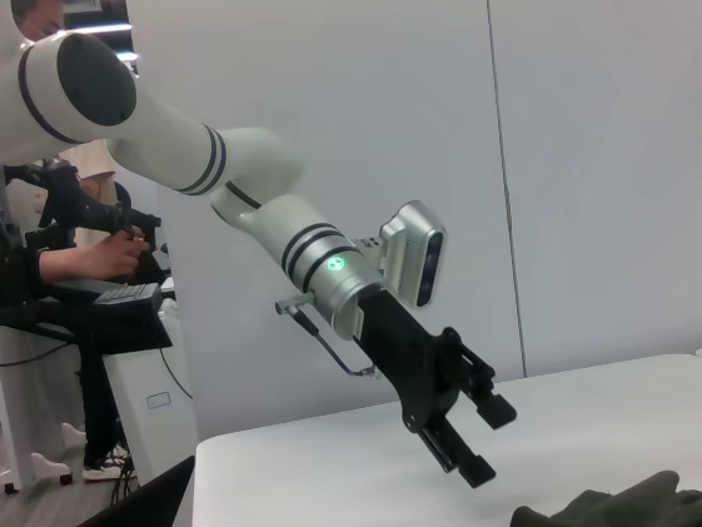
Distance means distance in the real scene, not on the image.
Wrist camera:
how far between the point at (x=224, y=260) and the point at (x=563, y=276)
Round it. 40 cm
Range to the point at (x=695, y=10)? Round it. 90 cm
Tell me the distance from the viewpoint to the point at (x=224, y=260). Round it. 84 cm
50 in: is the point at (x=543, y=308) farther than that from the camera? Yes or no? no
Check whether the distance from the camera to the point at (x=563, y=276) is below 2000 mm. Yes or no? yes
